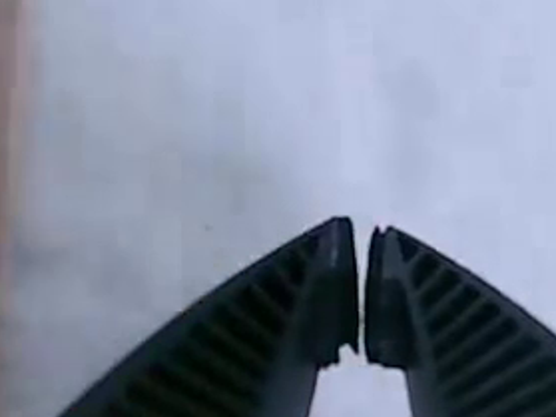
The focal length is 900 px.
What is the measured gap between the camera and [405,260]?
12.3 centimetres

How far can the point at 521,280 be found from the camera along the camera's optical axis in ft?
0.477

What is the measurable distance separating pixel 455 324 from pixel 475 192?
41mm

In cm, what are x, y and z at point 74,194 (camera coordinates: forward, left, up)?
(14.7, 3.1, 0.2)

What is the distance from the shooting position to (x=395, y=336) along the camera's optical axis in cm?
11.9

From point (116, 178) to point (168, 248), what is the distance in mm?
14

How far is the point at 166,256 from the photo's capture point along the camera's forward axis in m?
0.147

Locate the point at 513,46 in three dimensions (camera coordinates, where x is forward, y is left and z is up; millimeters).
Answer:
(145, -39, 27)

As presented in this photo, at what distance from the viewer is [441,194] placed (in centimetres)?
14.5

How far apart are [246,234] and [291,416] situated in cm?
4.5

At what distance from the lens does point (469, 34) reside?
145mm

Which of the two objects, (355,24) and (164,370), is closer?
(164,370)

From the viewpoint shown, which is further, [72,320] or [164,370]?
[72,320]

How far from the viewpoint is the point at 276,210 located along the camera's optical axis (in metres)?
0.146

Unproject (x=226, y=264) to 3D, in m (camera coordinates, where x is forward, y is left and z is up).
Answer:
(0.147, 0.008, -0.009)

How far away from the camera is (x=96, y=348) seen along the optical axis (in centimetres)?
14.8

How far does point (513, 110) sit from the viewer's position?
0.476 feet

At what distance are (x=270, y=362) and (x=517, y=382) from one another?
28mm

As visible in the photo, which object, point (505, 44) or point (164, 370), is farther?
point (505, 44)

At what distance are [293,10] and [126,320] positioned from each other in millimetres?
55

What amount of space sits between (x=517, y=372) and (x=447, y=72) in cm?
6.1
